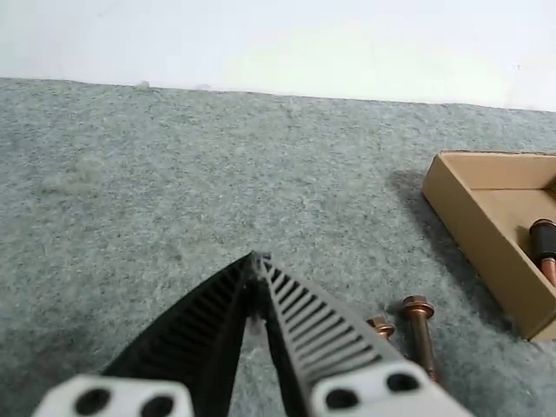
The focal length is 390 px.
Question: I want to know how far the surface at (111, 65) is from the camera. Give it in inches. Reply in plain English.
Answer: Its depth is about 16.1 inches.

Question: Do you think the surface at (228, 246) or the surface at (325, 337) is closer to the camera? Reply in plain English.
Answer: The surface at (325, 337) sits closer.

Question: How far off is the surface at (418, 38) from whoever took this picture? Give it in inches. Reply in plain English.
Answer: About 17.7 inches.

